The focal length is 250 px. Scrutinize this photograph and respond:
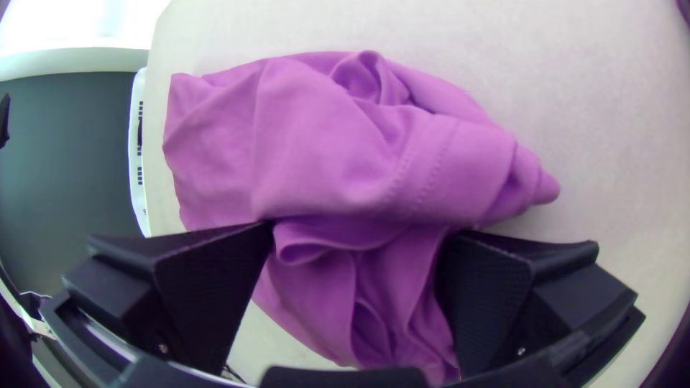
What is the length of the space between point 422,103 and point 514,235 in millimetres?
71

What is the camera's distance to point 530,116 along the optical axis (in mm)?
80

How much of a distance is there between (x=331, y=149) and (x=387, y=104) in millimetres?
27

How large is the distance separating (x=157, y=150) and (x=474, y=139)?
49.9 centimetres

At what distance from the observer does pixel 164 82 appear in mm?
322

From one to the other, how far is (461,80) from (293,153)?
0.251 feet

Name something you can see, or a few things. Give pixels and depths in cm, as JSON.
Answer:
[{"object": "t-shirt", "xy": [316, 150], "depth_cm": 8.0}]

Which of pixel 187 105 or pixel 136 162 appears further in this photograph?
pixel 136 162

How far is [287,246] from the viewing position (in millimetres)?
88

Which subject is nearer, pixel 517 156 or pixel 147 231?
pixel 517 156

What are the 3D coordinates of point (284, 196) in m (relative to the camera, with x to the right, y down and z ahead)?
(-0.022, 0.011, 0.087)

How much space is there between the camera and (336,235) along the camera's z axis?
83mm

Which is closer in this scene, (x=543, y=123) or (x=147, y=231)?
(x=543, y=123)

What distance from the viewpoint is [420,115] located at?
0.08 metres

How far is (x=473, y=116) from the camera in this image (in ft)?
0.25

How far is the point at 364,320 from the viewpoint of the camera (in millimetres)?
90

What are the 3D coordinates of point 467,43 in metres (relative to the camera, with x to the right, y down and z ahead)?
(0.054, -0.054, 0.090)

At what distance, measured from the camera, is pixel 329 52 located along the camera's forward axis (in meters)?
0.11
